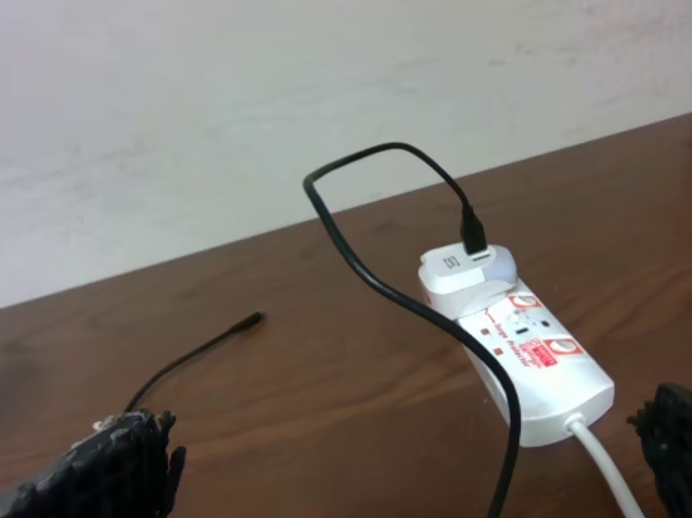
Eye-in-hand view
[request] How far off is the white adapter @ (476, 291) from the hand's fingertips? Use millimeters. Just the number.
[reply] 258
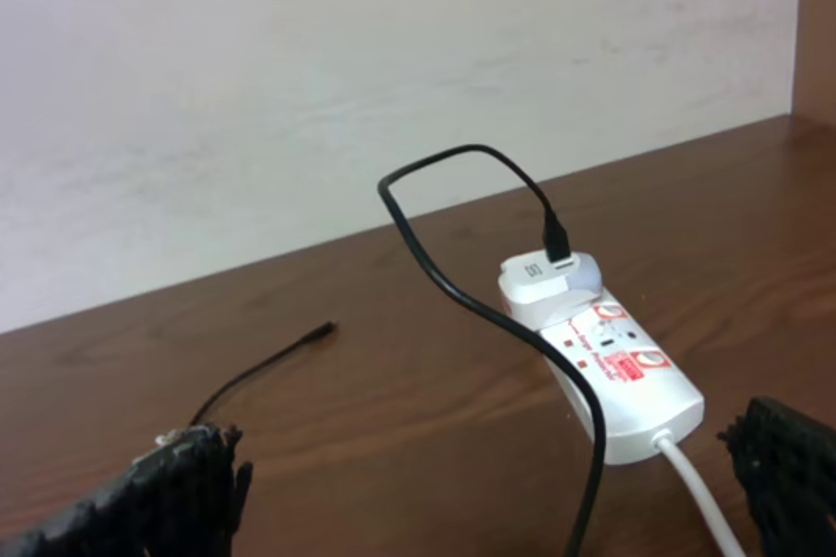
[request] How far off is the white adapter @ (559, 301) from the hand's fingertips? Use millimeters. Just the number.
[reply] 258
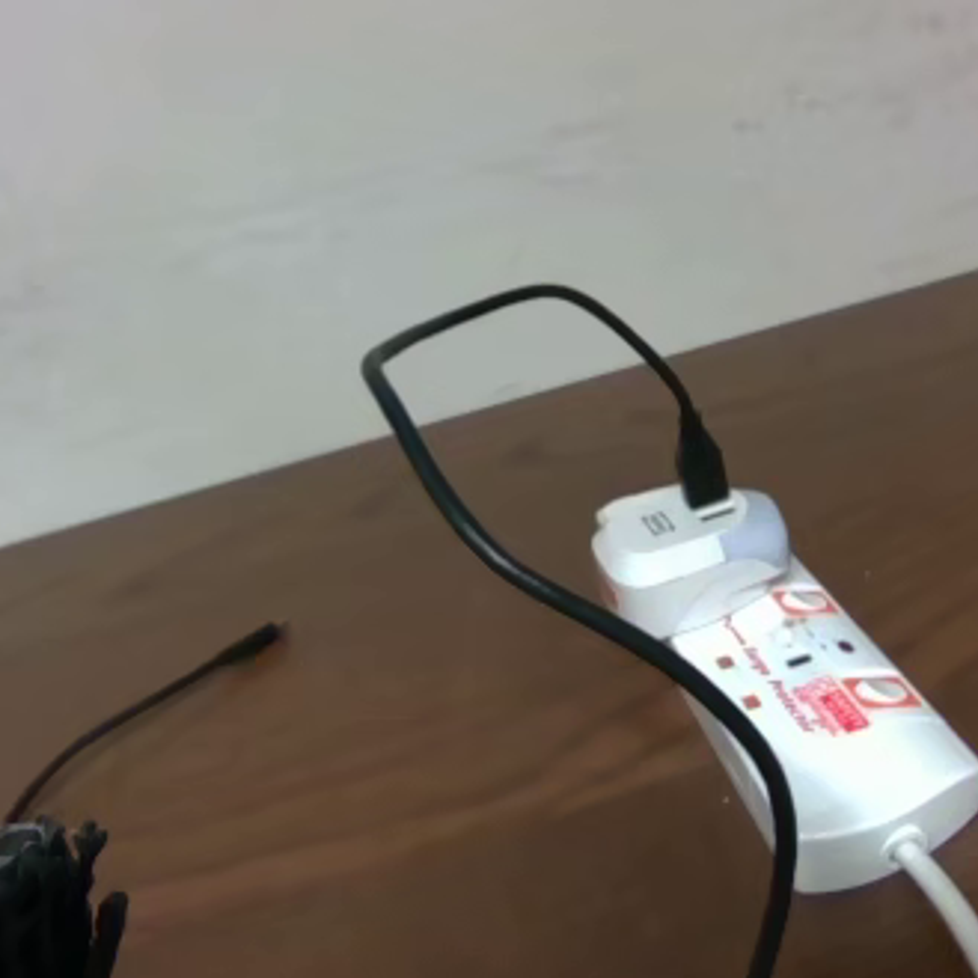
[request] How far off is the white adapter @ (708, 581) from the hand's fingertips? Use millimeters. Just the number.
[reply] 258
